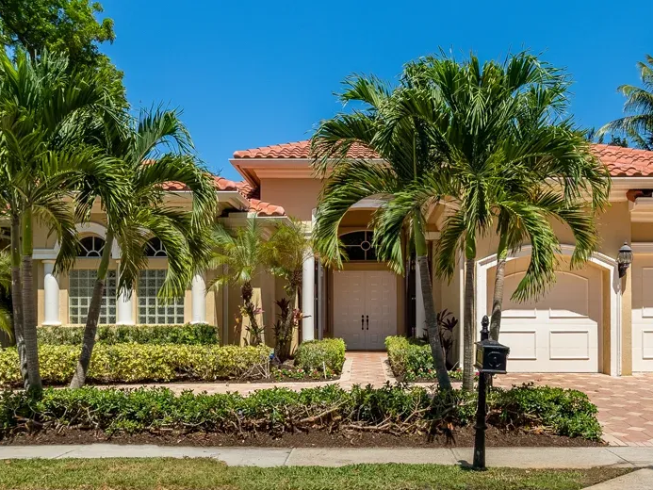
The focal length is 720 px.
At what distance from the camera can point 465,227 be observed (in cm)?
697

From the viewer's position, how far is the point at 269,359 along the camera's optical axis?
38.6ft

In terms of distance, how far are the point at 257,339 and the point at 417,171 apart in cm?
698

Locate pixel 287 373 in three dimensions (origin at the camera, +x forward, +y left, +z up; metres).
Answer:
(11.51, 0.60, -2.05)

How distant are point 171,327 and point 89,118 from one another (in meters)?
5.85

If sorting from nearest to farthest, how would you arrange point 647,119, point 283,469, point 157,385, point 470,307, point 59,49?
point 283,469, point 470,307, point 157,385, point 59,49, point 647,119

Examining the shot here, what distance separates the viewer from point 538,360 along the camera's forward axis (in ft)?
38.9

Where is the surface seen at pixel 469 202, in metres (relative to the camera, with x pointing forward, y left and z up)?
(6.70, -1.35, 0.40)

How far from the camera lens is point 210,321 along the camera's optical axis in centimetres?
1358

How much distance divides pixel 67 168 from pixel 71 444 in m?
2.74

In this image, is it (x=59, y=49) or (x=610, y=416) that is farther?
(x=59, y=49)

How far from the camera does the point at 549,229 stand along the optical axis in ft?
22.5

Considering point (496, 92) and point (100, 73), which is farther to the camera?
point (100, 73)

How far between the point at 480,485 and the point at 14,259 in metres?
5.46

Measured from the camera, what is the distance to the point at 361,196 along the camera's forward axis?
727 centimetres

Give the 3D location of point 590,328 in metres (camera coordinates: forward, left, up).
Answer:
(11.89, -4.42, -1.40)

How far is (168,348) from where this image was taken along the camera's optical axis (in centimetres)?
1151

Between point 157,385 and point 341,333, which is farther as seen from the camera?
point 341,333

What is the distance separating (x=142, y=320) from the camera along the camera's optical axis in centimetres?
1373

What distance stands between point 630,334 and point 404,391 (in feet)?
19.3

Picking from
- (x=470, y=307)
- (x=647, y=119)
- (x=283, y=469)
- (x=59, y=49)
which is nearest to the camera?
(x=283, y=469)

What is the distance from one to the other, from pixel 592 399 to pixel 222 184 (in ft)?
24.2

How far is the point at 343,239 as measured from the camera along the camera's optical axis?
17.1m
